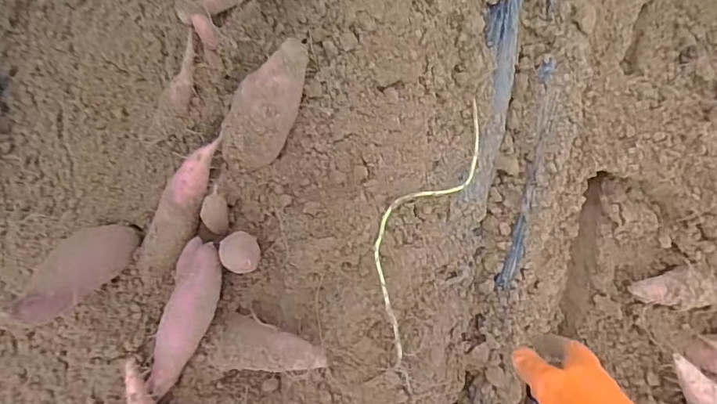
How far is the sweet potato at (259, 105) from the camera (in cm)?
59.8
